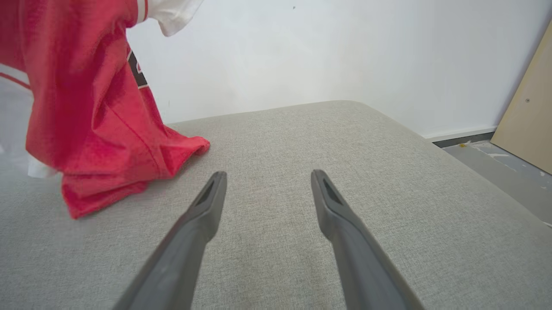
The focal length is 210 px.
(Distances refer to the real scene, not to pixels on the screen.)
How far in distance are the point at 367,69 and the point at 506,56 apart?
55.9cm

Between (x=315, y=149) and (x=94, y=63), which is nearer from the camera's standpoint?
(x=94, y=63)

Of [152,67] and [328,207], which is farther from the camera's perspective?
[152,67]

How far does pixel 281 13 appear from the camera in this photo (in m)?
0.55

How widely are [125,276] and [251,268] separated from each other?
0.11 meters

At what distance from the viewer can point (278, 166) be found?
11.33 inches

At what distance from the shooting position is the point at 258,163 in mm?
294

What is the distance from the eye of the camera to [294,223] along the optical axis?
0.22 metres

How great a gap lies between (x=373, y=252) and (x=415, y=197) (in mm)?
212

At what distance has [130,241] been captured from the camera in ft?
0.68

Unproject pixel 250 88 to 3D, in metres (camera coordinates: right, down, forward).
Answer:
(-0.080, -0.249, 0.636)

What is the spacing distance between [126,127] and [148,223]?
0.334 ft

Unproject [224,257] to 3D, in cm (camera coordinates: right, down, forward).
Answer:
(-4.9, 7.9, 19.3)

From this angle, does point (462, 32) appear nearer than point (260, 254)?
No

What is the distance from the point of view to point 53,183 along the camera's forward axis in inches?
11.03

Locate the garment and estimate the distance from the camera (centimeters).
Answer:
(99, 142), 21.2 centimeters

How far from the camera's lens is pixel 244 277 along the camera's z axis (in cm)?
18.0

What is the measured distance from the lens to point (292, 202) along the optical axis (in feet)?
0.78
